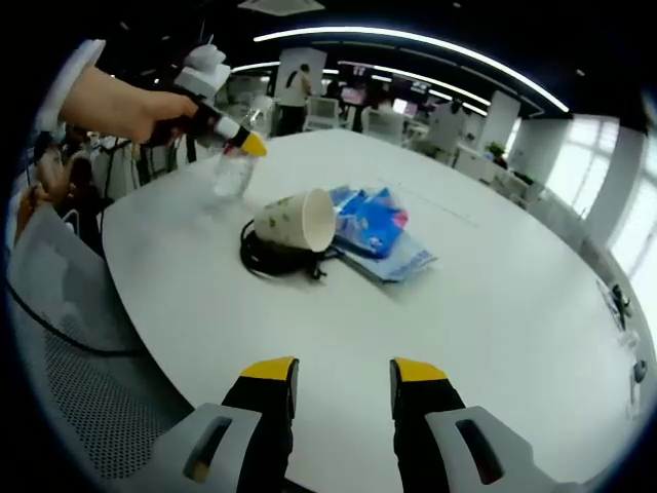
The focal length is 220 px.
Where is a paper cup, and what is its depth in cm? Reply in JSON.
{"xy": [300, 221], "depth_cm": 21.7}
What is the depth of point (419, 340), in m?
0.21
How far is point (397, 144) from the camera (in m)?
2.22
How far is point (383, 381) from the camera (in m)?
0.17
